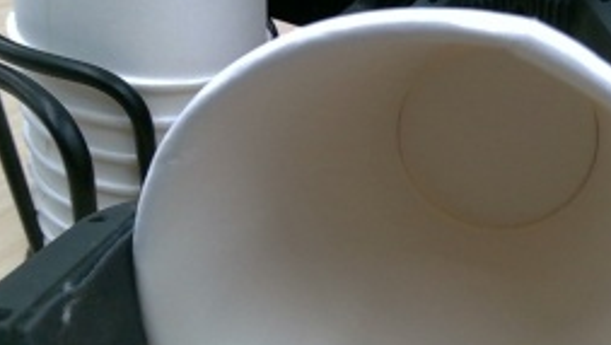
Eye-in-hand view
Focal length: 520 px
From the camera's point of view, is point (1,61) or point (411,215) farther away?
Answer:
point (1,61)
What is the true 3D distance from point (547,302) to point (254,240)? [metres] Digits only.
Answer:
0.053
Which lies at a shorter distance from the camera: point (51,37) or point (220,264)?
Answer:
point (220,264)
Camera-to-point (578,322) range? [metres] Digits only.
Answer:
0.082
